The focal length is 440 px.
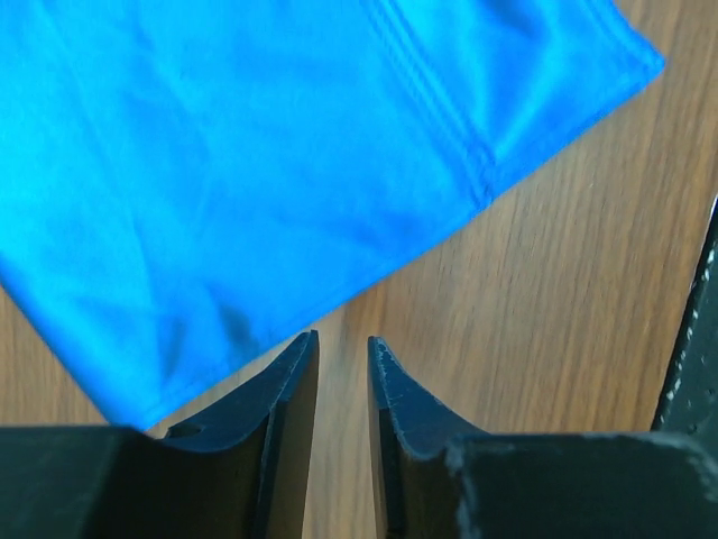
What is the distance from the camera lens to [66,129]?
0.620 feet

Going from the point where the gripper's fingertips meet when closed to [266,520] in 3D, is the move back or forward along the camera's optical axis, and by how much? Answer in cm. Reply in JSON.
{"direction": "back", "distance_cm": 7.0}

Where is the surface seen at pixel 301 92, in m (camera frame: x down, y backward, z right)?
(-0.075, -0.182, -0.027)

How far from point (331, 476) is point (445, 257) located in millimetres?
120

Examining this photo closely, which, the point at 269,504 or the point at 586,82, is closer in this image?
the point at 269,504

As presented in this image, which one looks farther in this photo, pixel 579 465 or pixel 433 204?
pixel 433 204

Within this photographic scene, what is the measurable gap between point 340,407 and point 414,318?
55 mm

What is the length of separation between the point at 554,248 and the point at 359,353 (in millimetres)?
99

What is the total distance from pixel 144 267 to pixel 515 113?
176 mm

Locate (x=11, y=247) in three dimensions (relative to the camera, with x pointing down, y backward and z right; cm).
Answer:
(-1.2, -19.9, -16.3)

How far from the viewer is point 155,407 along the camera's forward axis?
21.0cm

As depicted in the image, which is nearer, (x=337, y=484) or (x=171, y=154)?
(x=171, y=154)

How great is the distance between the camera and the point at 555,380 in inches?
7.88

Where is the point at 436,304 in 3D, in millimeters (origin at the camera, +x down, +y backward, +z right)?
(14, -197, 32)

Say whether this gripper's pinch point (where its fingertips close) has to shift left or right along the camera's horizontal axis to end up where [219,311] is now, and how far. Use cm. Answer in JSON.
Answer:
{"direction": "left", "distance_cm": 5.9}

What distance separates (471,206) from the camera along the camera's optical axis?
0.618 feet

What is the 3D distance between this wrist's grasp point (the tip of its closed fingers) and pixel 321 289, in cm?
5.2

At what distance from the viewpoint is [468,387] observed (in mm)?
202

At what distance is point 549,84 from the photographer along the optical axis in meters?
0.18

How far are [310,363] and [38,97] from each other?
170 millimetres

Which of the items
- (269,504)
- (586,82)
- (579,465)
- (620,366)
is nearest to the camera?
(579,465)

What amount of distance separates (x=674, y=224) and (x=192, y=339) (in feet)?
0.72

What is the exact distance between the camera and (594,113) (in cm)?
18.0

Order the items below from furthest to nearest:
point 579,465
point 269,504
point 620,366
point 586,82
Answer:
1. point 620,366
2. point 586,82
3. point 269,504
4. point 579,465

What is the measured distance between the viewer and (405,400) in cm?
9.0

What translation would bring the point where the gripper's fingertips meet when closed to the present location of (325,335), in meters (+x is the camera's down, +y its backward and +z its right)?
(0.004, -0.053, -0.010)

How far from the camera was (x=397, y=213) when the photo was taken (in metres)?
0.19
